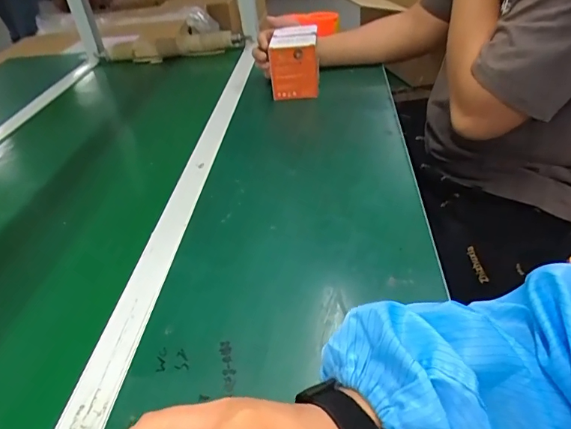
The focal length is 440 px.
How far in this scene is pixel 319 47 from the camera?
1101mm

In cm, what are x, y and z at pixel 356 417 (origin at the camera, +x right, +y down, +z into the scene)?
(4.1, 11.7, 25.5)

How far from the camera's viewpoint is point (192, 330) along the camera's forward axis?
0.433m

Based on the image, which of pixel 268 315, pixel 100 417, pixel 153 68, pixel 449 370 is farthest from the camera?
pixel 153 68

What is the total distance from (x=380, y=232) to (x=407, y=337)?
0.831ft

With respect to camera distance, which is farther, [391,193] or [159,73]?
[159,73]

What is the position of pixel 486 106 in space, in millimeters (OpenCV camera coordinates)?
(278, -150, 609)

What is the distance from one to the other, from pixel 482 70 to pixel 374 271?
0.318 meters

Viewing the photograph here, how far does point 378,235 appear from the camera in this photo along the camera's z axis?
52.6cm

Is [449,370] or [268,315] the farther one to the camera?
[268,315]

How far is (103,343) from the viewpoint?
42.8 cm

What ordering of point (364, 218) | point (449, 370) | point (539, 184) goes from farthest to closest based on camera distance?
point (539, 184) → point (364, 218) → point (449, 370)

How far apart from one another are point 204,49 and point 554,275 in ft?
3.711

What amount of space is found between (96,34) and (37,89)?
0.345 metres

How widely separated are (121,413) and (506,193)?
64.3 centimetres

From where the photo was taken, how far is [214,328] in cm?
43.2

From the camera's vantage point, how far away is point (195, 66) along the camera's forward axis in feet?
3.791

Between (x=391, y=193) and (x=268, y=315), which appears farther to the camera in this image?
(x=391, y=193)

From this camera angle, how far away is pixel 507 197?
723 millimetres

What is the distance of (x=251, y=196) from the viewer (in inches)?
24.25

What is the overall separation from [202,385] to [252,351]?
0.172 ft

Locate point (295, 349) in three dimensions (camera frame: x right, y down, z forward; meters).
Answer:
(0.009, 0.123, 0.400)

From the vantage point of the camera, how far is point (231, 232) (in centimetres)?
55.4
